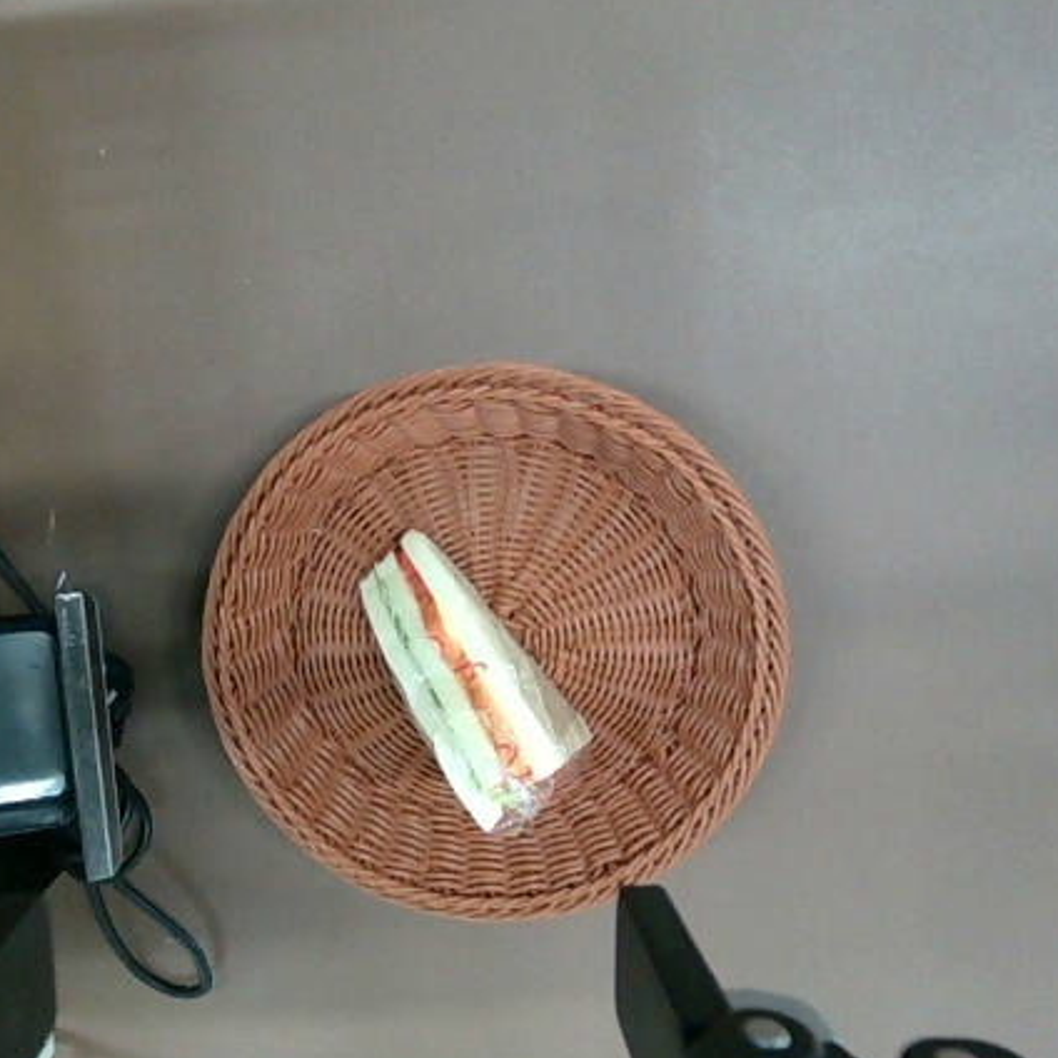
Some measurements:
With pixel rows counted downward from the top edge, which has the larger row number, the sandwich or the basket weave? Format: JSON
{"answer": "the sandwich"}
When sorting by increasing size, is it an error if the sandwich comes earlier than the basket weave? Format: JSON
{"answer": "no"}
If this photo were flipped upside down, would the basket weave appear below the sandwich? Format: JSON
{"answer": "yes"}
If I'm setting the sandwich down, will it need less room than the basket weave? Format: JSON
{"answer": "yes"}
